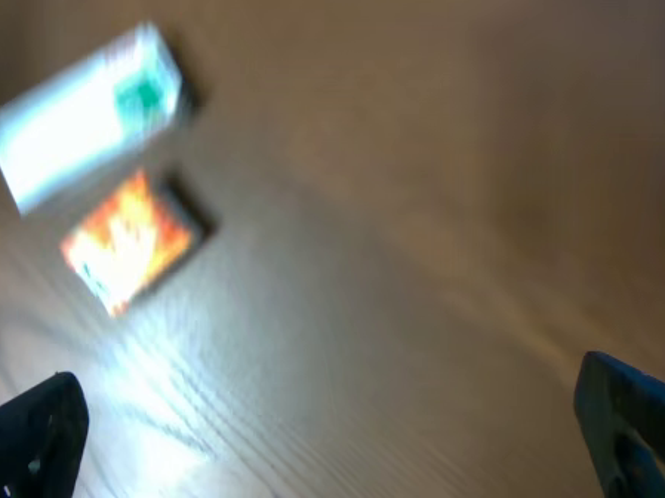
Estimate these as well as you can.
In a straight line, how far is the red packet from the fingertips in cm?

22.1 centimetres, roughly.

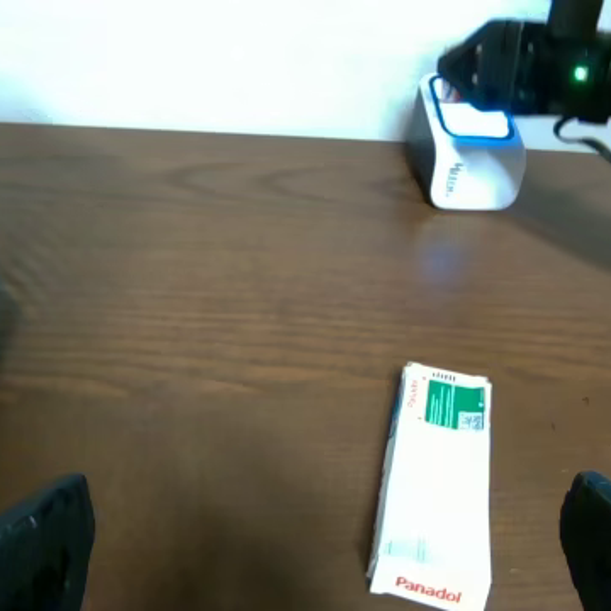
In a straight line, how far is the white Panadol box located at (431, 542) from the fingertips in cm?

18.3 centimetres, roughly.

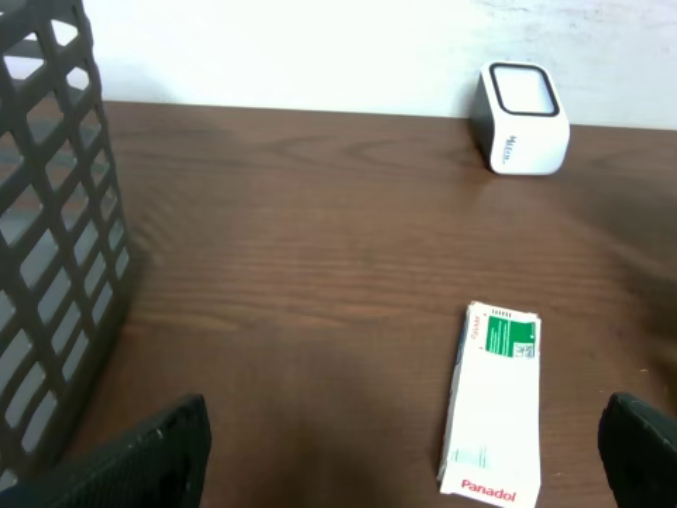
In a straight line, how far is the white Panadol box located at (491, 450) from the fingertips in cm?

18.3 centimetres, roughly.

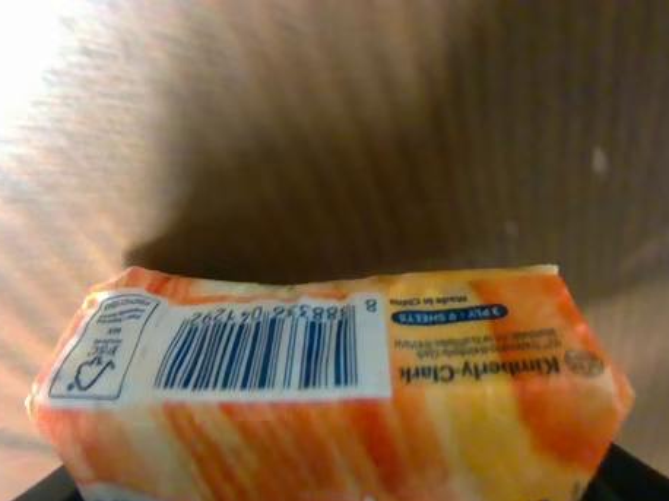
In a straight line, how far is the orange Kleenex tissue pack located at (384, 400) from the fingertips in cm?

4.7 centimetres, roughly.

